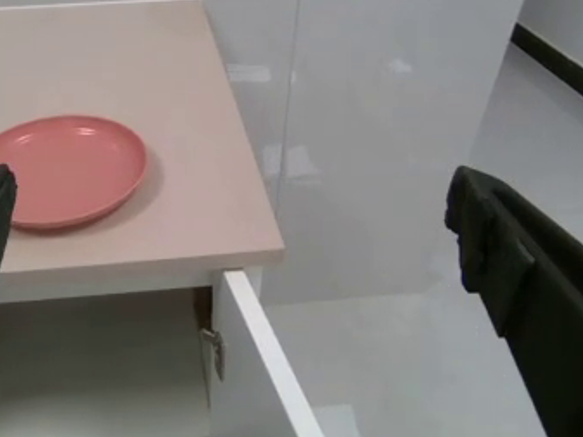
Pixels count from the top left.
Estimate the distance that separates the shelf at (78, 387) and the cabinet door at (277, 396). No need to be exact. Reply in plain English.

The distance is about 440 mm.

Give the depth of the cabinet door at (277, 396) relative to the camera. No need to be exact. Reply in plain English.

The depth is 411 mm.

How far from the camera would you say the shelf at (78, 387) is? No need to be exact. Reply in plain English.

Around 736 mm.

Tell me the distance from the viewpoint to the surface at (16, 363). No need to be exact. Reply in plain English.

745 mm.

What distance separates the plate at (57, 170) from the camera? No need to be exact. Reply in plain English.

It's roughly 520 mm from the lens.

What's the range from the camera to the surface at (326, 135)? No need to be exact. Reply in plain English.

Maybe 1171 mm.

Where along the depth axis is the surface at (563, 185), counting from the camera? No need to be exact. Reply in plain English.

Estimated at 1791 mm.

What is the distance between the plate at (57, 170) and the surface at (16, 363), measured point to point? No need to be exact. Reply in plain English.

I'd say 373 mm.

